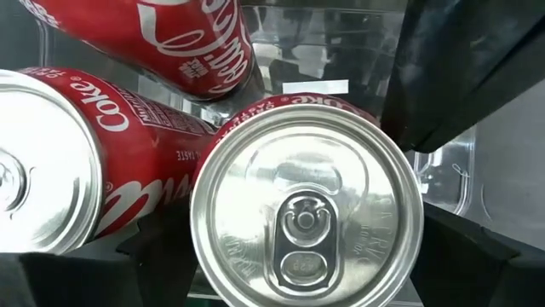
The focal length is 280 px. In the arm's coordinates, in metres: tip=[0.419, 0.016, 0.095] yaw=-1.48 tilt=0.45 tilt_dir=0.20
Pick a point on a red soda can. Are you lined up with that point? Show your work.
Red soda can: pixel (306, 223)
Spot straight below the gripper: (300, 204)
Error right in the image ≈ 0.000 m
Error up in the image ≈ -0.001 m
Image right, in the arm's axes = (cos(yaw), sin(yaw)) = (cos(-1.48), sin(-1.48)) = (0.091, -0.996)
Image up, in the arm's axes = (-sin(yaw), cos(yaw)) = (0.996, 0.091)
Move = error right × image right + error up × image up = 0.000 × (0.091, -0.996) + (-0.001) × (0.996, 0.091) = (-0.001, 0.000) m
New position = tip + move = (0.419, 0.016) + (-0.001, 0.000) = (0.418, 0.016) m
Length of the move = √((-0.001)² + 0.000²) = 0.001 m
Lined up (within 0.02 m)? 0.001 < 0.02, so yes
